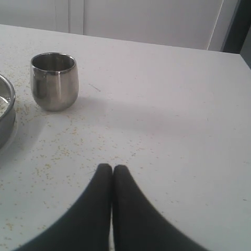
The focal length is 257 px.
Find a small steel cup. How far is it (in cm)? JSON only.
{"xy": [54, 80], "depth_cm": 36.9}
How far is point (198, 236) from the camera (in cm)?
26.6
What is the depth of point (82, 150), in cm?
34.8
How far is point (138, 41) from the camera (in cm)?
104.5
